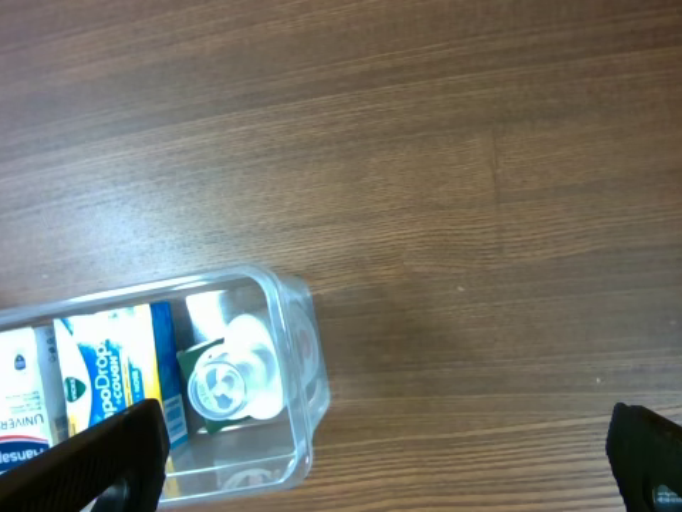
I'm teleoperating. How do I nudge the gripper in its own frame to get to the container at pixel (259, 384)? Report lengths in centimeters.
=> 10.1 centimetres left, then 15.0 centimetres down, then 18.7 centimetres forward
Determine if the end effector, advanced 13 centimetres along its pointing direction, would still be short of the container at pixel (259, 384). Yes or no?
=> yes
